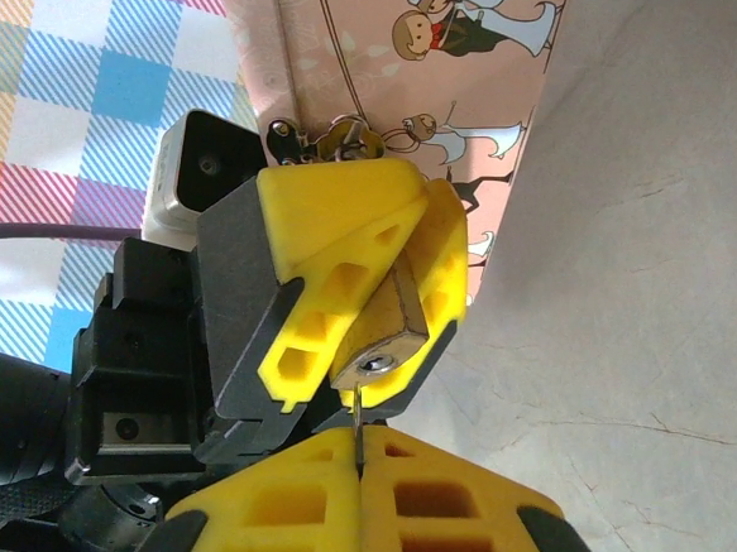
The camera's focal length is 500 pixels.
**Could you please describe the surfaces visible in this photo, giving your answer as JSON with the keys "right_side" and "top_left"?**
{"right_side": "pale grey surface with thin cracks or veins", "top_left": "colourful checked cloth or covering"}

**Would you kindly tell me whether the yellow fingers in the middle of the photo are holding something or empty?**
Holding something.

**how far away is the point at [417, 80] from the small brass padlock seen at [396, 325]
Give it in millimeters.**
70

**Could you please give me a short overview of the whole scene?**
Two black grippers with yellow fingers meet near the middle of the photo, one holding a small brass padlock and the other holding a thin metal key up to it. Behind them is a pink item printed with cartoon figures, next to a colourful checked pattern. A pale grey surface with fine lines fills the right side.

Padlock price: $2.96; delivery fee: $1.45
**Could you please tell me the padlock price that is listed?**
The listed padlock price is $2.96.

